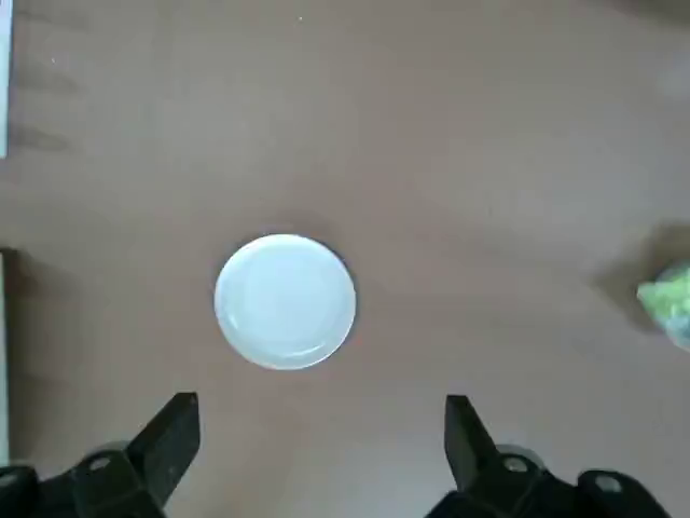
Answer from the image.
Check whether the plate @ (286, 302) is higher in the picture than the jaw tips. Yes.
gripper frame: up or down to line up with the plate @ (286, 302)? Down.
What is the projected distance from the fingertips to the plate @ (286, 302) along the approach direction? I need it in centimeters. 40.4 centimeters forward.
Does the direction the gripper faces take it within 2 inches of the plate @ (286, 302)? No.
